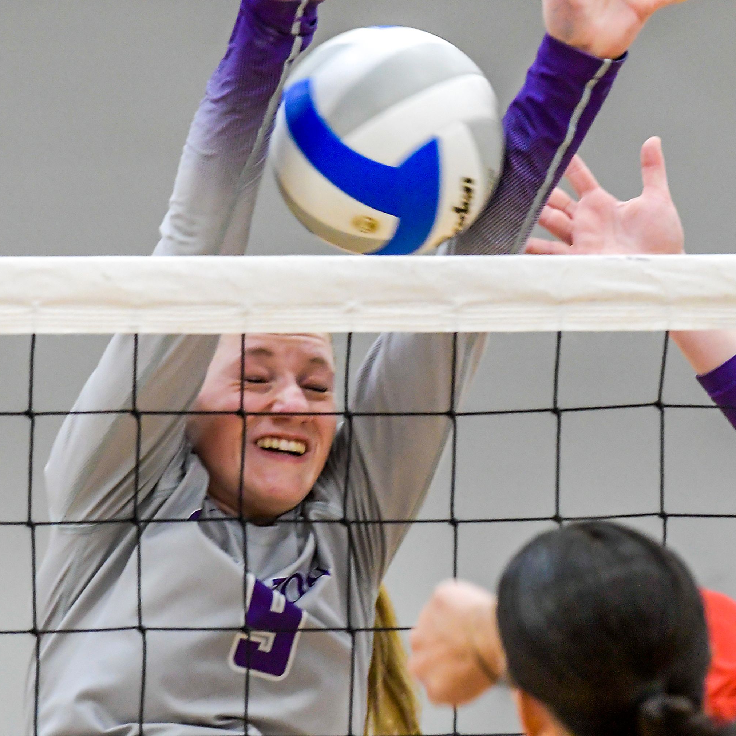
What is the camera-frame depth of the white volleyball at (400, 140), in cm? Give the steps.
Edge pixels: (270, 140), (503, 140)
True size parallel to the image plane ≈ 21.3 cm
Size in the image = 503 - 270 = 233 px
Focal length ≈ 7910 px
Distance = focal length · true size / size in the image = 7910 · 21.3 / 233 = 723.1 cm
